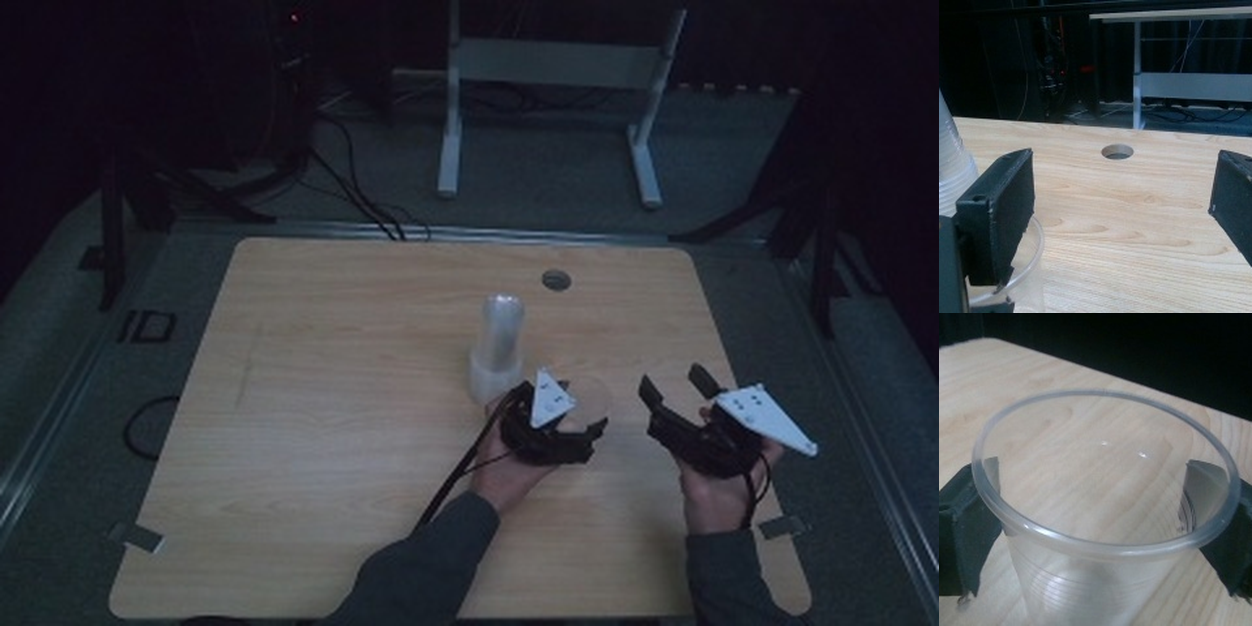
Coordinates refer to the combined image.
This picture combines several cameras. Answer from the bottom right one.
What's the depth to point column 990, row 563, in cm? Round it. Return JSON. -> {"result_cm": 15}
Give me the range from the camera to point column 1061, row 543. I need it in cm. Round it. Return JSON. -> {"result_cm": 6}
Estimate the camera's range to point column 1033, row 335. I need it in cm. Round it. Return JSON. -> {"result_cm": 112}
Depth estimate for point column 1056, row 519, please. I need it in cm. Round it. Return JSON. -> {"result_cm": 17}
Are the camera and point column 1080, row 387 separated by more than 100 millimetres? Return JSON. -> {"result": true}
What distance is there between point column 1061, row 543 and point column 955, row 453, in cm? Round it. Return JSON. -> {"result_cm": 18}
